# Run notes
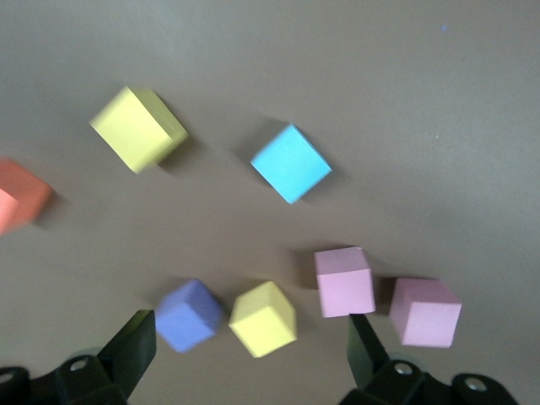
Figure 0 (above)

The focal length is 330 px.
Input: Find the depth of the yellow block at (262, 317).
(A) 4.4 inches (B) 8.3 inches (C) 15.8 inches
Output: (C) 15.8 inches
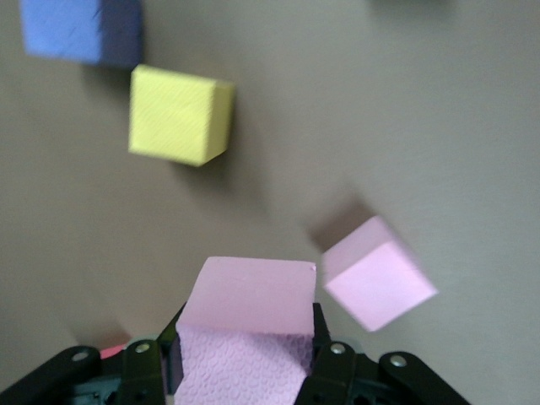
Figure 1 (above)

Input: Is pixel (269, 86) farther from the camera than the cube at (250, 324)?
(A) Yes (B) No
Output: (A) Yes
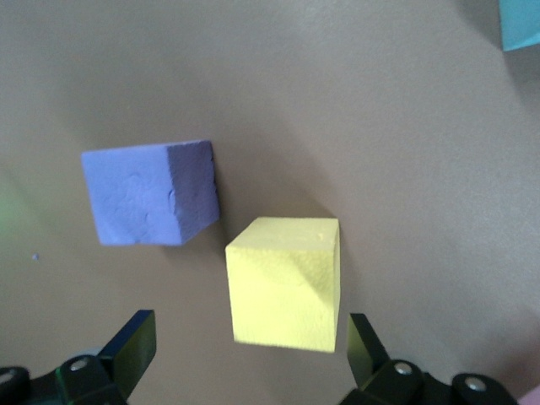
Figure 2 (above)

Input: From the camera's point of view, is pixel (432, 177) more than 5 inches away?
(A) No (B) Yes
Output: (B) Yes
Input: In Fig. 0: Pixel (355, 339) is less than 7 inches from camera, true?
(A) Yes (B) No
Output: (A) Yes
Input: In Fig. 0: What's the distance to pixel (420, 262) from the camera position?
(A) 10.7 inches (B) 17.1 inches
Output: (B) 17.1 inches
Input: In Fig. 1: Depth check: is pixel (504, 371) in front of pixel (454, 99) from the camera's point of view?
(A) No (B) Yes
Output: (A) No
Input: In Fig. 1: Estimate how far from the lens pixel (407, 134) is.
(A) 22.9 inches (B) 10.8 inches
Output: (B) 10.8 inches
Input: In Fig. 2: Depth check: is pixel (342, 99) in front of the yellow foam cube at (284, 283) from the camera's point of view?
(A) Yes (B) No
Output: (B) No
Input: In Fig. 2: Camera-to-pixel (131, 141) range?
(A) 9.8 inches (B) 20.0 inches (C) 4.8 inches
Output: (A) 9.8 inches
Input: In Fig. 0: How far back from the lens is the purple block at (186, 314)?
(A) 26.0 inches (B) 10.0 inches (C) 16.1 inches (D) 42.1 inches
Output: (C) 16.1 inches
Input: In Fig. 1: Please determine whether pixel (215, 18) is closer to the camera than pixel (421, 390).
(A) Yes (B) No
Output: (B) No
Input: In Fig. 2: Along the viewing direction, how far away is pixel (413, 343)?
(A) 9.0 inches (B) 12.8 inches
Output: (A) 9.0 inches
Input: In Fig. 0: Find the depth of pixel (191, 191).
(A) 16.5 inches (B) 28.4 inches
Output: (A) 16.5 inches
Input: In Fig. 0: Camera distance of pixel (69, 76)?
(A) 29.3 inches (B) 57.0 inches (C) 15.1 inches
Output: (C) 15.1 inches
